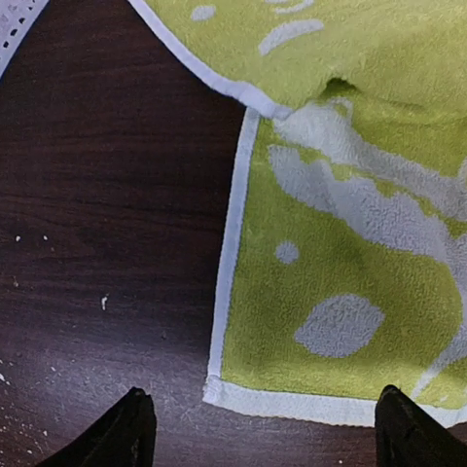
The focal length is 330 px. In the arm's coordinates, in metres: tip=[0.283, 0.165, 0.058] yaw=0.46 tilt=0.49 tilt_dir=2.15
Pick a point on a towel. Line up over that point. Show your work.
Towel: pixel (392, 255)
Where the gripper would land: (269, 361)
Offset right in the image ≈ 0.053 m
Offset up in the image ≈ 0.046 m
Image right, in the arm's axes = (cos(yaw), sin(yaw)) = (cos(0.46), sin(0.46)) = (0.896, 0.444)
Image up, in the arm's axes = (-sin(yaw), cos(yaw)) = (-0.444, 0.896)
Move = offset right * image right + offset up * image up = 0.053 * (0.896, 0.444) + 0.046 * (-0.444, 0.896) = (0.027, 0.065) m
Goal = tip + move = (0.283, 0.165) + (0.027, 0.065) = (0.310, 0.230) m
Length of the move = sqrt(0.027^2 + 0.065^2) = 0.070 m
Lined up before moving (within 0.02 m)? 0.070 >= 0.02, so no
